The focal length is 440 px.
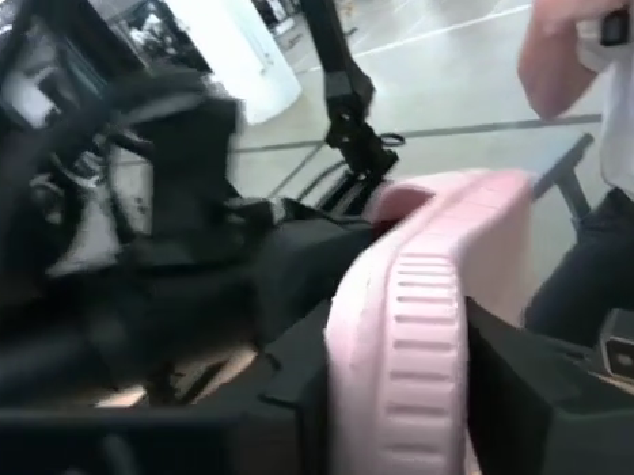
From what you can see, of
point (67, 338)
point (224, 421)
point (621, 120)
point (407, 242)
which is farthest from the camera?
point (621, 120)

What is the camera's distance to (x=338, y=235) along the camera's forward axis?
16.8 cm

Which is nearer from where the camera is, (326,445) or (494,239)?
(326,445)

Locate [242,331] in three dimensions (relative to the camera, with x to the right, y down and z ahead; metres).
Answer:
(-0.027, 0.035, 0.166)

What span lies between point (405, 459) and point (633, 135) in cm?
72.5

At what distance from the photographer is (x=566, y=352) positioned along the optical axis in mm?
334

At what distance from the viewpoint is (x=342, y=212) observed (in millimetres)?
618

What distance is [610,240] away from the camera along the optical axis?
0.678 m

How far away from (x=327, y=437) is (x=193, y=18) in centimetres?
373.2

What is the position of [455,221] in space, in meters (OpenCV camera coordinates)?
(0.035, -0.004, 0.110)

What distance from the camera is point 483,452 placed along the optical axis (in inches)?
3.20

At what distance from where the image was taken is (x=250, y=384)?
2.56 inches

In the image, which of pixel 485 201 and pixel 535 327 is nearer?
pixel 485 201

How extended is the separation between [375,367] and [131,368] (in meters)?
0.111

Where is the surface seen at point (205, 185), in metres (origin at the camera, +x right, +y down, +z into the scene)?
(-0.042, -0.020, 0.173)

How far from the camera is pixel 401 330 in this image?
0.250 ft

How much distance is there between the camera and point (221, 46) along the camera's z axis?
3.419 metres

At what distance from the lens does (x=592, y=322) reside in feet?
2.091

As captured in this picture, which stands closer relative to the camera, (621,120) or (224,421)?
(224,421)

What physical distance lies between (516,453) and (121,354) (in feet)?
0.427

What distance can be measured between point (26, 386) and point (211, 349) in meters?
0.056

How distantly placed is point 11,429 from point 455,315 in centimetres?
6.5

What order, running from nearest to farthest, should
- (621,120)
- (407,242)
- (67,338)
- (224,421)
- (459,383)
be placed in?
(224,421)
(459,383)
(407,242)
(67,338)
(621,120)
